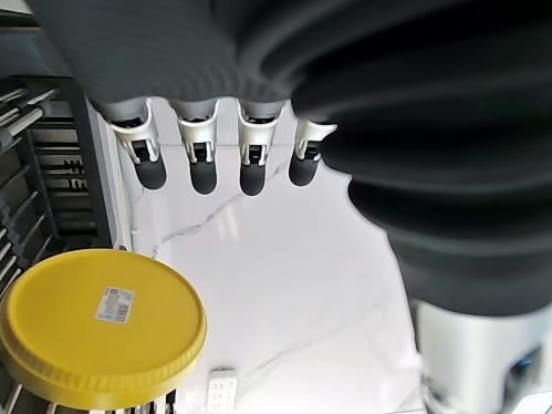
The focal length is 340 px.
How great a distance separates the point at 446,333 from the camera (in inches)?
3.12

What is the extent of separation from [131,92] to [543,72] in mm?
84

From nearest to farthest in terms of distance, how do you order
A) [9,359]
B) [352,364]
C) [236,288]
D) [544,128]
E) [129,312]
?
[544,128]
[9,359]
[129,312]
[236,288]
[352,364]

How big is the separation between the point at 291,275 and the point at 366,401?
646 millimetres

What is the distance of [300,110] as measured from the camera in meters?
0.076

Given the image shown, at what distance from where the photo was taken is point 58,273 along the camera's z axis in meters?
0.310

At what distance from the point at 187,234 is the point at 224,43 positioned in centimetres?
64.8

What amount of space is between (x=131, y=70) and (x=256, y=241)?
0.656m

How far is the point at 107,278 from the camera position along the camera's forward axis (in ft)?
1.070

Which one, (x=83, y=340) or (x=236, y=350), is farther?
(x=236, y=350)

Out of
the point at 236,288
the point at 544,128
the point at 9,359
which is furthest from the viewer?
the point at 236,288

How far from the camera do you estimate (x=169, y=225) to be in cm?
67.0

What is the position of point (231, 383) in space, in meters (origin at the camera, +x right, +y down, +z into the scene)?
(-0.127, 0.503, 0.936)

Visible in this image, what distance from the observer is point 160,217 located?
0.657m

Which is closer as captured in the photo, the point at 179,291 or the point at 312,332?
the point at 179,291

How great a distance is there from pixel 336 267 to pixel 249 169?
66.4cm

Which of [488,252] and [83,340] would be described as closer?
[488,252]

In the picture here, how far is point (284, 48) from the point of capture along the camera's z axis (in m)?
0.064

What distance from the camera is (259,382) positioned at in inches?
38.58

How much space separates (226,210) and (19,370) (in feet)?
1.533

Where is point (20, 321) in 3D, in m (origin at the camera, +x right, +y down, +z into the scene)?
(-0.204, 0.091, 0.257)

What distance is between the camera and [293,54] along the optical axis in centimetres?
6.5

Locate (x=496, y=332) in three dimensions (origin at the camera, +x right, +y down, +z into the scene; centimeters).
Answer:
(4.6, 2.6, 7.3)
